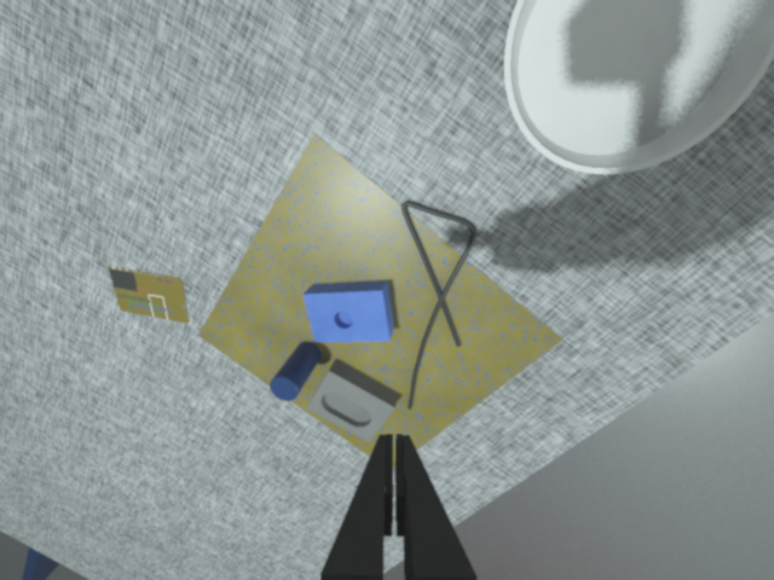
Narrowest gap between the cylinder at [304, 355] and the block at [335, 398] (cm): 1.3
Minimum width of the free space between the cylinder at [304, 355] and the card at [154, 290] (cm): 12.3
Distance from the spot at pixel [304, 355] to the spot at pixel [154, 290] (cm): 18.0
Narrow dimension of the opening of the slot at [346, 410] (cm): 3.0
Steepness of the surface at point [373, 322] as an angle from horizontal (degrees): 0
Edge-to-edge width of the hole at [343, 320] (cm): 1.8
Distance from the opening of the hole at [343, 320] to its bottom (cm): 0.8
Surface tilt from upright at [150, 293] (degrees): 90
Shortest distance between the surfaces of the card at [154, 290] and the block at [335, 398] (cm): 15.6
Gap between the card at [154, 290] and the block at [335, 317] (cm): 14.2
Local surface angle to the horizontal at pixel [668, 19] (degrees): 0
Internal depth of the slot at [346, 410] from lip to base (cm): 0.7
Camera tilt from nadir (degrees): 26
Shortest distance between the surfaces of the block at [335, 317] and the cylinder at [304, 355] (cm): 2.0
